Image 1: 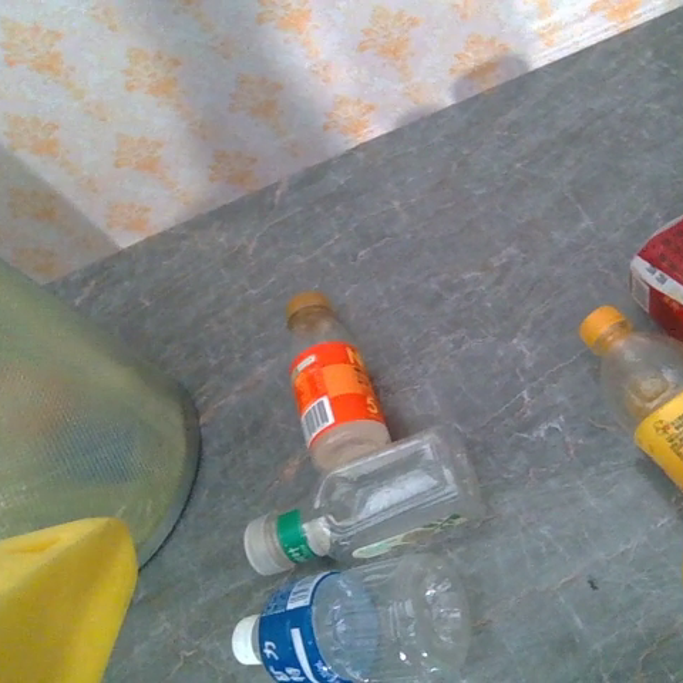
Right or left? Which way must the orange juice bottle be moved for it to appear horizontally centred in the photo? left
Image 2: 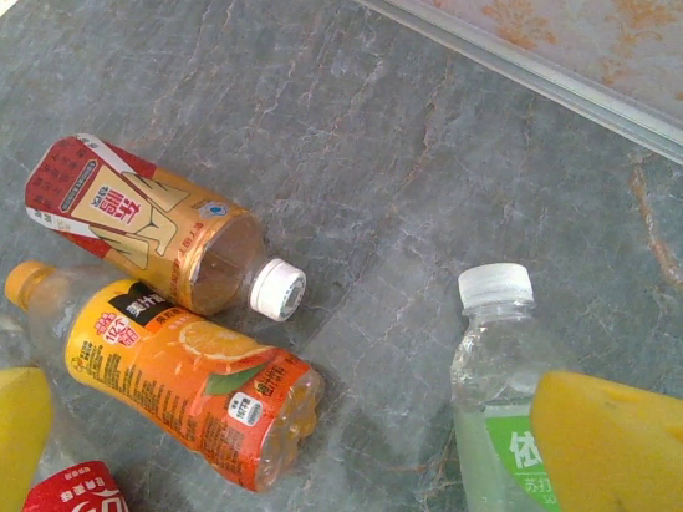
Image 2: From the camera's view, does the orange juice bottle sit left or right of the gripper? left
